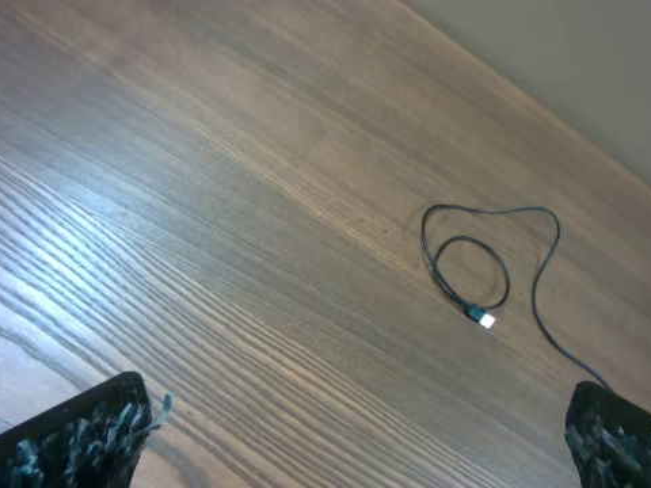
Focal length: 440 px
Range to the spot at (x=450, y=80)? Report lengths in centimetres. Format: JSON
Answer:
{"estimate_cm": 59.7}
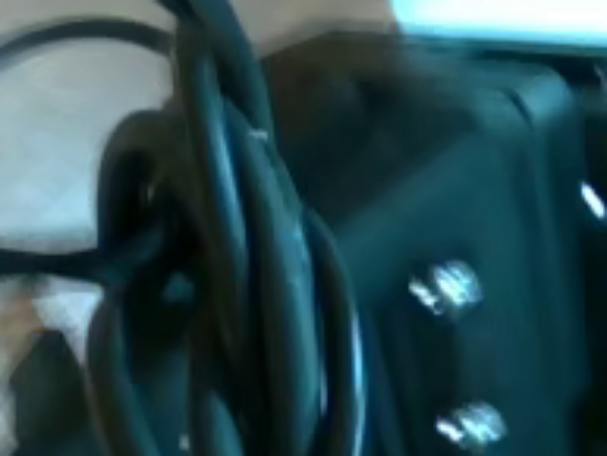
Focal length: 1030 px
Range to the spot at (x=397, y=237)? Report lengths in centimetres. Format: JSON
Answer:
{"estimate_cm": 12.2}
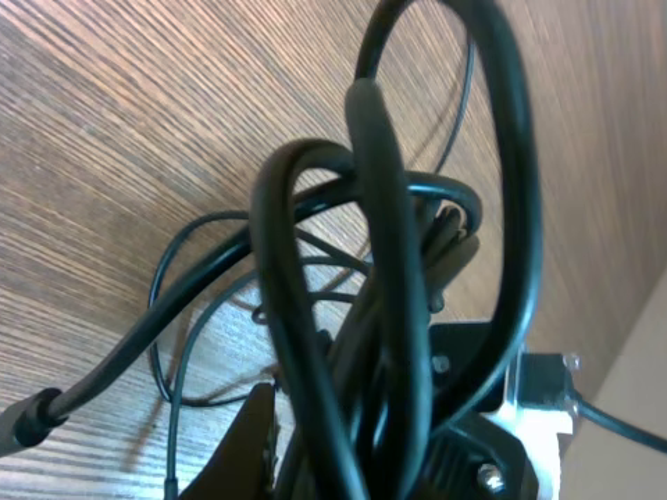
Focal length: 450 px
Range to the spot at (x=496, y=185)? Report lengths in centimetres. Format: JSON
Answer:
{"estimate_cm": 34.7}
